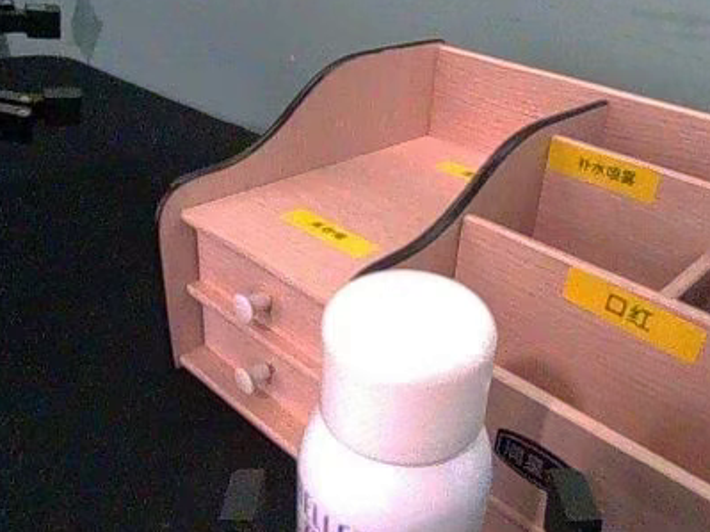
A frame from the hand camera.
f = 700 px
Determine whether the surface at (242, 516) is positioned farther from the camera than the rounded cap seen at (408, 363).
yes
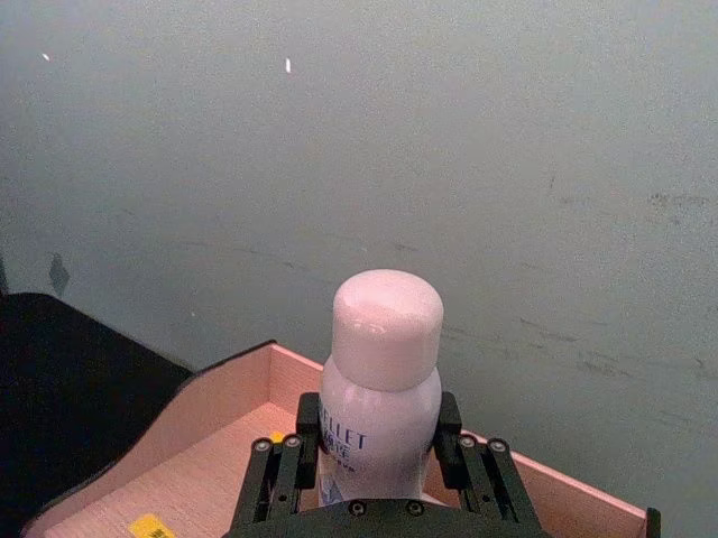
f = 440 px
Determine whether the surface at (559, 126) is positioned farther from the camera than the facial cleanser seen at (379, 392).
yes
